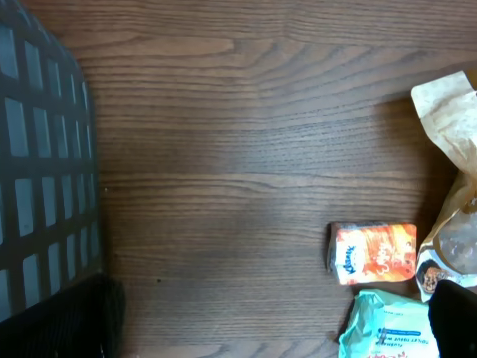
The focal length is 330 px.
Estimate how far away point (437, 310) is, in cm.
9.3
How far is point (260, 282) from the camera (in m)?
0.308
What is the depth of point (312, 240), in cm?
31.1
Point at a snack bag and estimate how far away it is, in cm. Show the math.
Pixel: (371, 247)
Edges: (327, 253), (415, 253)
Apparent span = 415 - 327 = 88 px
True span ≈ 7.9 cm
Depth = focal length · true span / apparent span = 330 · 7.9 / 88 = 29.6 cm
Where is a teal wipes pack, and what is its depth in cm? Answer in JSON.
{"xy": [387, 333], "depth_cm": 29.4}
